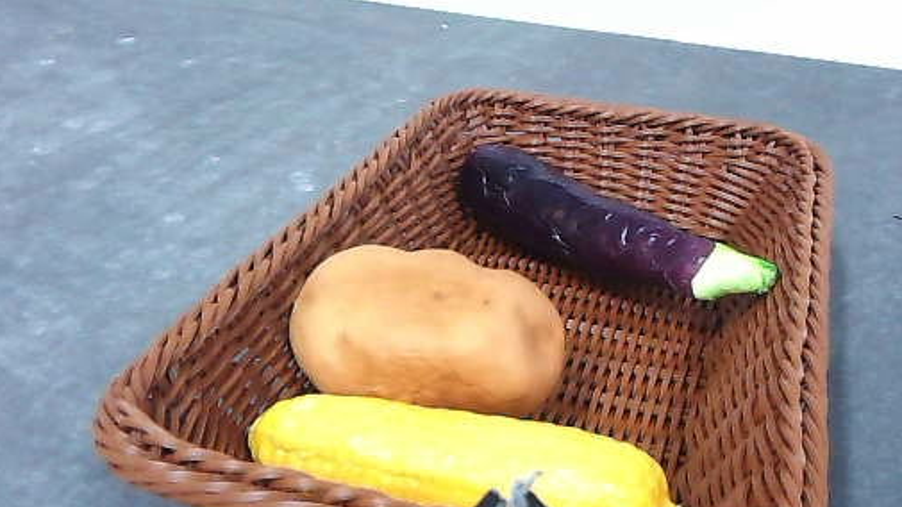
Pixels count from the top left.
Question: Say which is more distant from the camera: the yellow corn cob or the purple eggplant. Answer in a sentence.
Answer: Depth comparison of the yellow corn cob and the purple eggplant: the farther is the purple eggplant.

Question: Depth reading at the dark grey table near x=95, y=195? (Unit: meters) Answer in a sentence.
Answer: The scene depth at the dark grey table is 0.435 meters.

Question: Please report the distance between the lens and the orange-brown tuber. (Unit: meters) Answer in a sentence.
Answer: The camera is separated from the orange-brown tuber by 0.245 meters.

Question: Does the purple eggplant surpass 0.02 meters in width?
Answer: Yes

